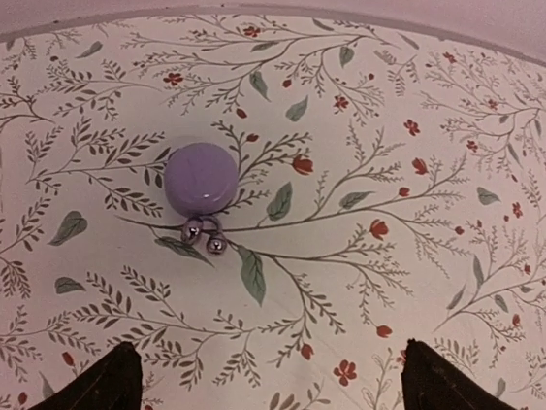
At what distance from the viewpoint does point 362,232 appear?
23.3cm

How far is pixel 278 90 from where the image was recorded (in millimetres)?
264

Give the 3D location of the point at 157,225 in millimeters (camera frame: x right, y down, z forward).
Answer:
(-76, 14, 209)

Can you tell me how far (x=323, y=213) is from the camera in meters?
0.233

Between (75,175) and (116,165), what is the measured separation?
0.033m

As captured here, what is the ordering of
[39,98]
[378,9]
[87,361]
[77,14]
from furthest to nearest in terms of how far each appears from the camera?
[378,9] > [77,14] > [39,98] > [87,361]

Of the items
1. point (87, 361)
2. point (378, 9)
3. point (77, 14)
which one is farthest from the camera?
point (378, 9)

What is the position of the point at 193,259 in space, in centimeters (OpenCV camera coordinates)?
(-5.1, 3.5, 20.7)

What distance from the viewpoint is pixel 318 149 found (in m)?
0.251

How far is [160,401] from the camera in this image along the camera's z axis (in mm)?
172

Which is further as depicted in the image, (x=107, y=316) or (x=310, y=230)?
(x=310, y=230)

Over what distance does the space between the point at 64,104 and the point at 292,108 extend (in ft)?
0.624

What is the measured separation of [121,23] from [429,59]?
1.077ft

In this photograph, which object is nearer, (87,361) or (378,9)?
(87,361)

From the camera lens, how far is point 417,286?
226mm

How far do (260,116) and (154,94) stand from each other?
8.7 centimetres

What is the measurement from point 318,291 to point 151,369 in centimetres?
11.9

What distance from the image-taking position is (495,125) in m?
0.306

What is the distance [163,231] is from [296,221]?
90mm

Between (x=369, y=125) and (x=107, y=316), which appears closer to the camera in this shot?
(x=107, y=316)

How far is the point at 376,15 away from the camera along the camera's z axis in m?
0.335

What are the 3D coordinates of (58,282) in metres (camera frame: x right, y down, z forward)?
(-0.141, 0.052, 0.184)

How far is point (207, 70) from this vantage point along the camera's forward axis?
0.259 metres
